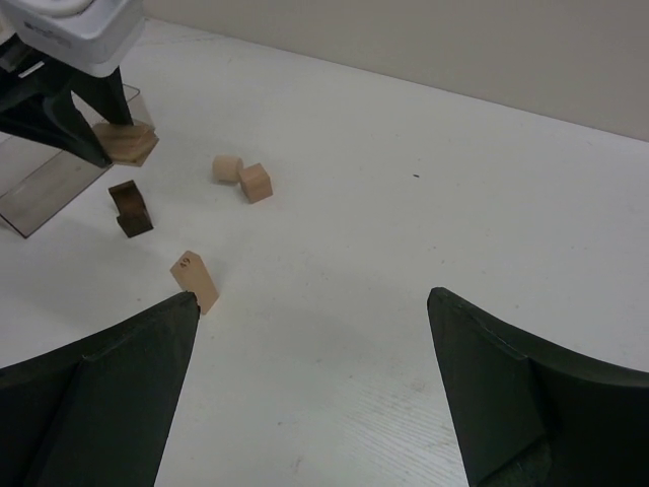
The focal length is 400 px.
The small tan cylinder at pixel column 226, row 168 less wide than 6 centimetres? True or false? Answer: True
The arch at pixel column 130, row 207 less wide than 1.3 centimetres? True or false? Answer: False
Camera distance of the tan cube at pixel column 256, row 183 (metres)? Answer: Approx. 0.464 metres
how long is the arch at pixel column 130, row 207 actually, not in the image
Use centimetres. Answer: Approx. 6.4 centimetres
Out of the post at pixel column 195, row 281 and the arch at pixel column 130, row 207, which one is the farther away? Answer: The arch
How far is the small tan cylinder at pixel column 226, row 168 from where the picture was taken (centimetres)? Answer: Approx. 48.6 centimetres
